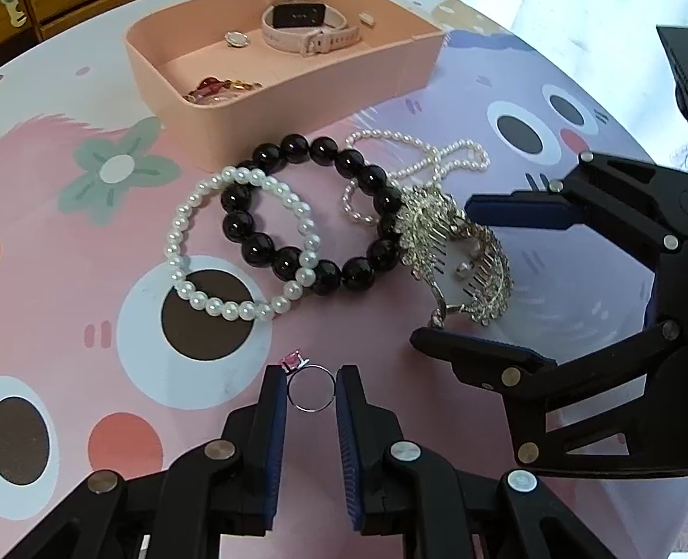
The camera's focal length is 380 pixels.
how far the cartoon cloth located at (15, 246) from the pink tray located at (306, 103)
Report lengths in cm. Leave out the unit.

17.6

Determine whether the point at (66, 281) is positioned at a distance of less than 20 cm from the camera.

yes

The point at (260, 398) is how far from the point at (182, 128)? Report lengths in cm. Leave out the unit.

14.4

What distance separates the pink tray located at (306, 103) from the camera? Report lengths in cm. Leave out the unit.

18.4

